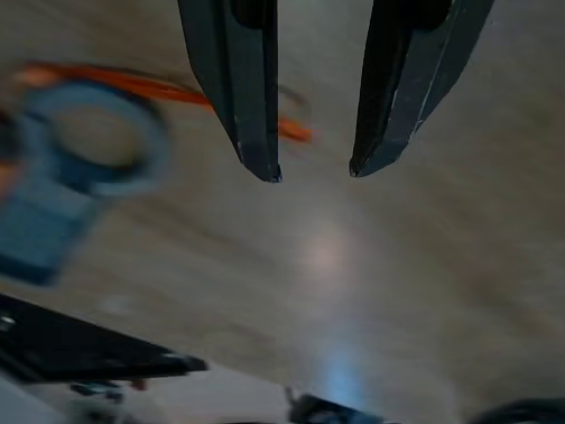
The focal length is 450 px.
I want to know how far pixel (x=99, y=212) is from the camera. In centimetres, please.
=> 23.6 centimetres or so.
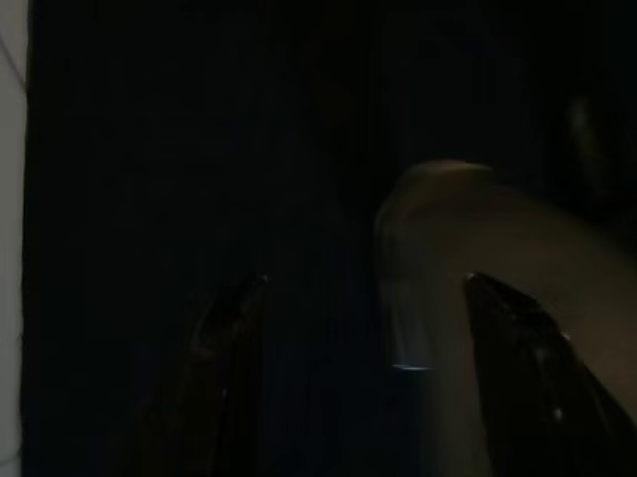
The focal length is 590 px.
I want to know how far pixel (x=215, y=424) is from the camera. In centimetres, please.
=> 7.2 centimetres or so.
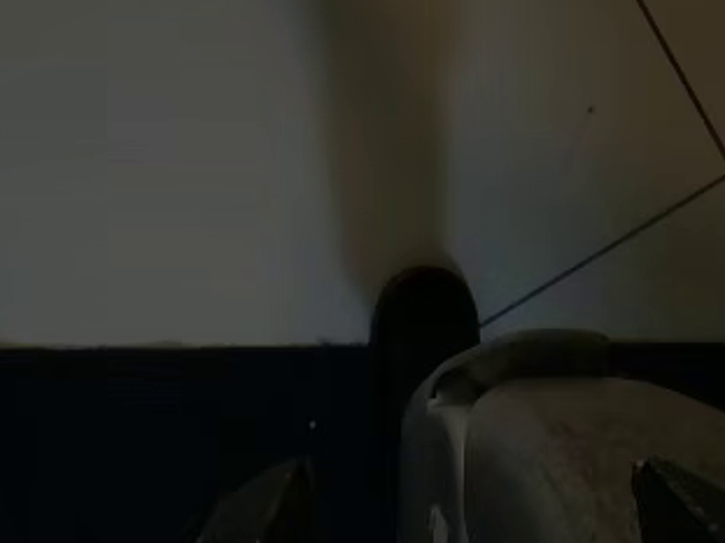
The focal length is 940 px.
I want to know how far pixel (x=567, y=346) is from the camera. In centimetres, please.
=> 26.7 centimetres or so.
